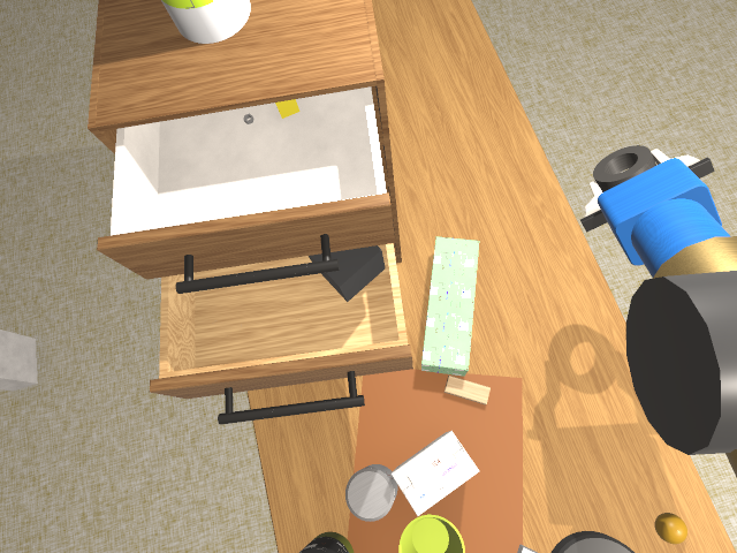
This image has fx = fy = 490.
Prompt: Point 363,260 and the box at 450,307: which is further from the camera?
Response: The box at 450,307.

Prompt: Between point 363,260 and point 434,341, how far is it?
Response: Around 28.8 cm.

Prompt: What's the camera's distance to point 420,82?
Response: Around 100.0 cm.

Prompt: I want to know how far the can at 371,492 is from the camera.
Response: Around 65.0 cm.

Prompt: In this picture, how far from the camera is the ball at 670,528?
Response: Around 67.6 cm.

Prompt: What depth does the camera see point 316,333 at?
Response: Around 55.5 cm.

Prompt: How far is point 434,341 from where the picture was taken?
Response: Around 75.4 cm.

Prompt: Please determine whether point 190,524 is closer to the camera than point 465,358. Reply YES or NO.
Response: NO.

